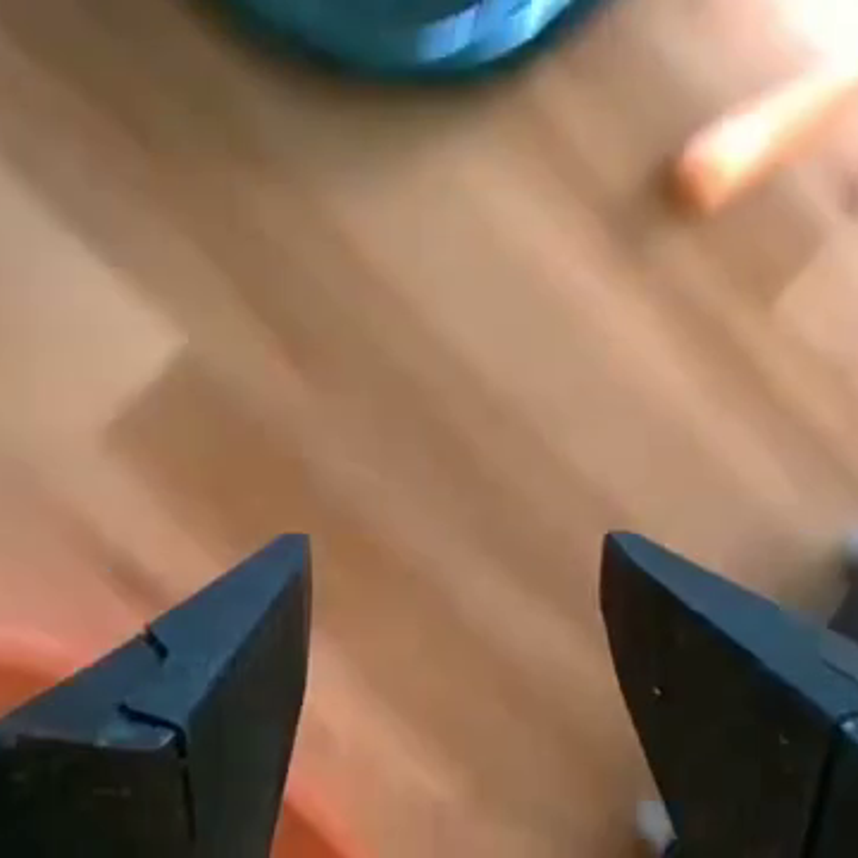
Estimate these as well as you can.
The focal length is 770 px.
[request] Am I, at my fingertips, closer than 44cm to the handle at (768, 129)?
[reply] yep
